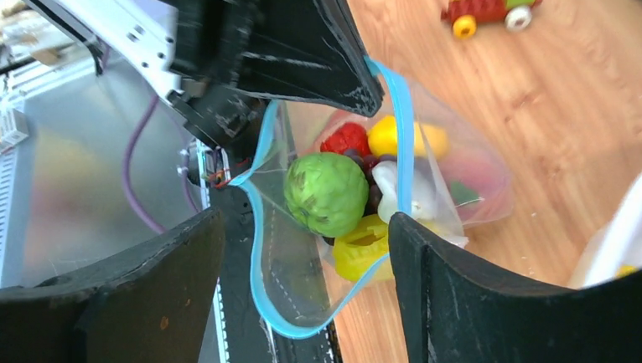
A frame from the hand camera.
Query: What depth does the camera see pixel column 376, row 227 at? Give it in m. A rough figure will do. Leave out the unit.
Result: 0.32
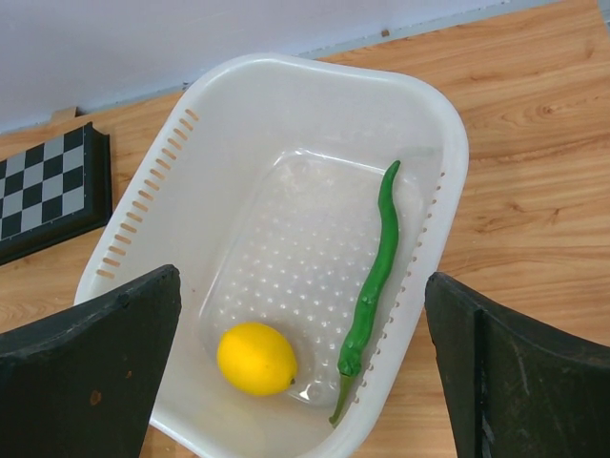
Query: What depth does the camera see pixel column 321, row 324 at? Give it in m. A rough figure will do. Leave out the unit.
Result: 0.44
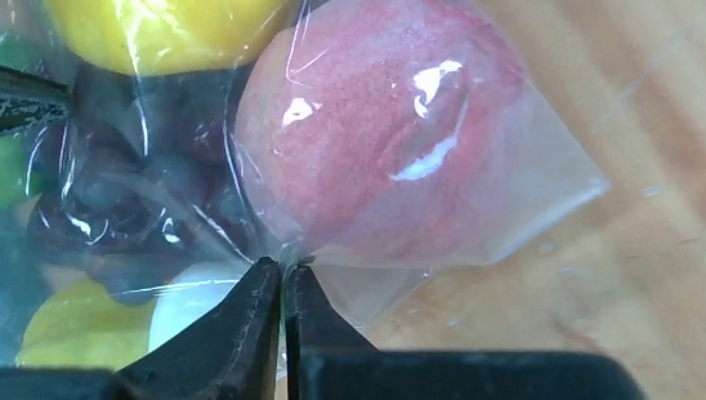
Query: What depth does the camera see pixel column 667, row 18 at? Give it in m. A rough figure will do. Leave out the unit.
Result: 0.20
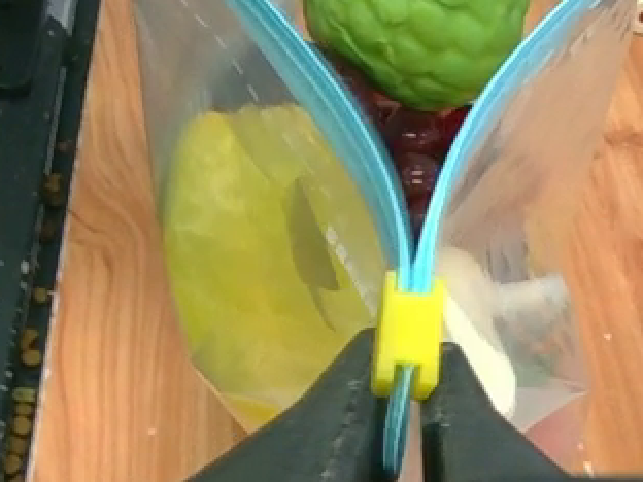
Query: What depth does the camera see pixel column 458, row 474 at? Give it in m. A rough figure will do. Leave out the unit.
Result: 0.09
